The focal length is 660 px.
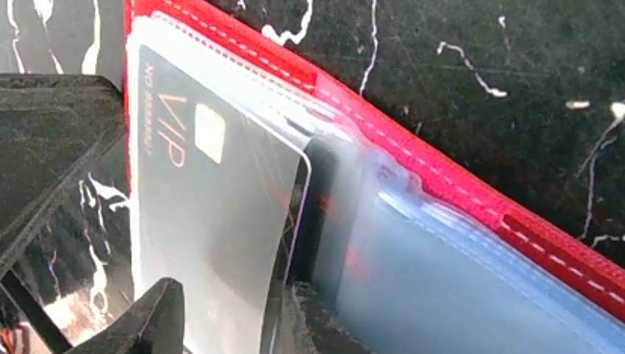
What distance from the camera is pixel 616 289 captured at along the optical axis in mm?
96

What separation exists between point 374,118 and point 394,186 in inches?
0.51

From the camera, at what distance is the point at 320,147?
0.120 meters

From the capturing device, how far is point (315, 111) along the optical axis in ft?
0.402

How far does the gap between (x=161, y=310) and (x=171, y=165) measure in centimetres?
4.7

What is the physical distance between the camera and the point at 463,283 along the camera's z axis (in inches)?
4.26

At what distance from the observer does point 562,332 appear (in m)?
0.098

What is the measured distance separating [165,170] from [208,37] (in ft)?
0.115

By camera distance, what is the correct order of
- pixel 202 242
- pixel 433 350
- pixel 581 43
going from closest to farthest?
1. pixel 581 43
2. pixel 433 350
3. pixel 202 242

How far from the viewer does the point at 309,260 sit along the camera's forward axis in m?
0.135

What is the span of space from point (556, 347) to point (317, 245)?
49 millimetres

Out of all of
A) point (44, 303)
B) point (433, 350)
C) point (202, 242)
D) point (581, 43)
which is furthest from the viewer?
point (44, 303)

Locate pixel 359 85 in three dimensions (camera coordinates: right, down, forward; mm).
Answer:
(8, -16, 119)

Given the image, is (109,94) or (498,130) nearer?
(498,130)

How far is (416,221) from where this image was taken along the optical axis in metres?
0.111

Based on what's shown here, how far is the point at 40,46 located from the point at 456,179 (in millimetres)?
153

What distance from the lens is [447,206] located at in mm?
110

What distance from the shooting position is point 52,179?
0.161m

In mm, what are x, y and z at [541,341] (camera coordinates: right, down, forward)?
(35, 25, 101)

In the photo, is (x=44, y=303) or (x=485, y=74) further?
(x=44, y=303)

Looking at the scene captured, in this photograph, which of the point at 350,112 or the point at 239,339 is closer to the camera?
the point at 350,112

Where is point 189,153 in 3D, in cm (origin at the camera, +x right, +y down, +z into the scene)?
(-2.8, -0.5, 14.6)

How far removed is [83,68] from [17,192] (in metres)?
0.050
